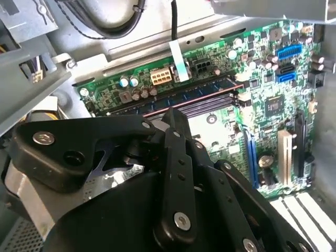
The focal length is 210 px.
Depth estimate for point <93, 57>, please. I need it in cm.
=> It's roughly 19.5 cm from the lens.
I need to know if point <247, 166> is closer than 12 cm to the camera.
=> No
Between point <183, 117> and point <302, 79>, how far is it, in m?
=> I'd say 0.154 m.
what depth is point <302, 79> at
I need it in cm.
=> I'd say 21.8 cm.
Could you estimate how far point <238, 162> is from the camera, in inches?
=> I'd say 10.6 in.
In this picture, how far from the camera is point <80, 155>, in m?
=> The camera is 0.072 m from point <80, 155>.
